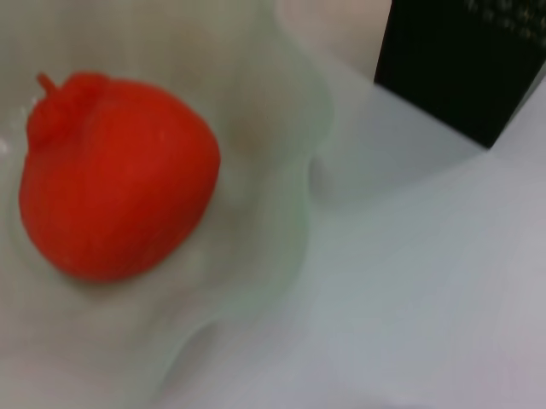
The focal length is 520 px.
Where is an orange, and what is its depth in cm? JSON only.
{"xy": [115, 175], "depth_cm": 19.9}
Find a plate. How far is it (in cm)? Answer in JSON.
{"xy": [281, 239], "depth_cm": 25.6}
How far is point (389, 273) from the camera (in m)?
0.247
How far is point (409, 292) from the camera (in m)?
0.243
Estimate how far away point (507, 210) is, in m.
0.261
